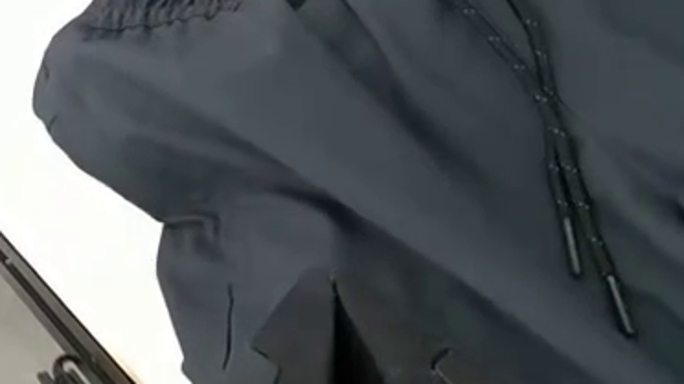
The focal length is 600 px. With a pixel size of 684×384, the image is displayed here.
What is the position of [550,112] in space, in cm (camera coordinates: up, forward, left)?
(3.4, 26.8, -8.8)

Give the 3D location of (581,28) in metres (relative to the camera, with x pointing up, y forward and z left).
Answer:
(0.071, 0.273, -0.103)

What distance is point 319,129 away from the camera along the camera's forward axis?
0.288 meters

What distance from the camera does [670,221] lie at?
0.798ft

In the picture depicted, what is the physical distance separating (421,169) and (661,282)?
0.102 metres

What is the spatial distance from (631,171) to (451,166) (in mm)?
70

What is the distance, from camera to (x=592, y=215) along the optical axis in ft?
0.831

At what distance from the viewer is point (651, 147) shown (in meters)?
0.251

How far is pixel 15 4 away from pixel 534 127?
454 millimetres

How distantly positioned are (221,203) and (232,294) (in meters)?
0.050

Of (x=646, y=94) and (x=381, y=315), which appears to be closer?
(x=381, y=315)

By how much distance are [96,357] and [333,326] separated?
1.054 feet

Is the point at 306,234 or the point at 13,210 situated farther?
the point at 13,210

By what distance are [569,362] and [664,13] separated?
0.147 meters

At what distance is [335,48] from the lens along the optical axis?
30.3 cm

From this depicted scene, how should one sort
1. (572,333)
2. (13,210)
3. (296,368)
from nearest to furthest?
(296,368), (572,333), (13,210)

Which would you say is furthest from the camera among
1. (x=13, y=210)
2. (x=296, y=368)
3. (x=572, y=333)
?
(x=13, y=210)

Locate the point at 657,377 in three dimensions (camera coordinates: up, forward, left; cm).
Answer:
(-6.8, 23.2, -11.4)

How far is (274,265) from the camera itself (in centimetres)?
28.9

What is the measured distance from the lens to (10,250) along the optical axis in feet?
1.357

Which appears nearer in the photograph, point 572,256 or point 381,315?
point 381,315

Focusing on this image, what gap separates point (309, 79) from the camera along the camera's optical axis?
0.295 m

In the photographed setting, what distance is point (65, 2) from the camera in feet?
1.518
